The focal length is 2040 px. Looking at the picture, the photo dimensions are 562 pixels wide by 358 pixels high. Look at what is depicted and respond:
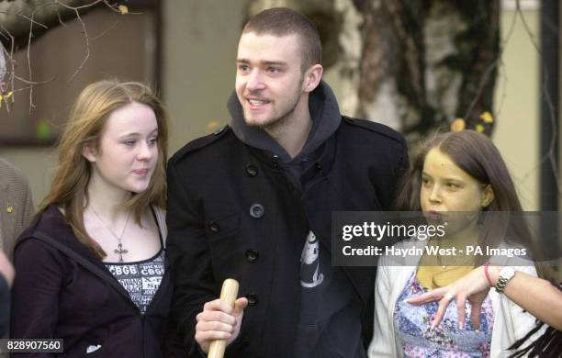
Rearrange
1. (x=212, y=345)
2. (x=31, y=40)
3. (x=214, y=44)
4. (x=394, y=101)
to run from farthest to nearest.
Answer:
(x=214, y=44) > (x=394, y=101) > (x=31, y=40) > (x=212, y=345)

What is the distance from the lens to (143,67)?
12.5 metres

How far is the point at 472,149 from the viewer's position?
6.34m

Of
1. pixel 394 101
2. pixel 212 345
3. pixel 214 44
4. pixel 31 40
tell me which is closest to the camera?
pixel 212 345

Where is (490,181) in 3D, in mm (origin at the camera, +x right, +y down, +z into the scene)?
(650, 7, 6320)

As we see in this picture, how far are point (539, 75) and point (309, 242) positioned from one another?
5001mm

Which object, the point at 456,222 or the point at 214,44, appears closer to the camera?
the point at 456,222

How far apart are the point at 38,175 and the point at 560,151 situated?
2.90m

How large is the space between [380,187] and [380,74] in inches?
121

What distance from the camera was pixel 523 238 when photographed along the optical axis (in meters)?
6.36

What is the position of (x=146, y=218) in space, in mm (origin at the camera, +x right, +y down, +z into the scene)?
(-441, 131, 6682)

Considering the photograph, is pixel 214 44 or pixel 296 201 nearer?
pixel 296 201

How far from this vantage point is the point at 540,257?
628 centimetres

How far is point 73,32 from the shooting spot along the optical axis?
488 inches

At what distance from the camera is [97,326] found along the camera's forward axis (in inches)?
243

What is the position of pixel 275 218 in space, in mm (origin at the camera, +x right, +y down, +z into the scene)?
(-19, 126, 6574)

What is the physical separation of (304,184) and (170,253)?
0.50 m

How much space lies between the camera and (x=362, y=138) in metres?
6.85

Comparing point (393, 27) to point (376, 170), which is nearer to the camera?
point (376, 170)

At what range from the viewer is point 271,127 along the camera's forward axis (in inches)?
262

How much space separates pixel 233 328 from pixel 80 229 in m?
0.58

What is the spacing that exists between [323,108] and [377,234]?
49cm

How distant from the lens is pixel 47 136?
12556 millimetres
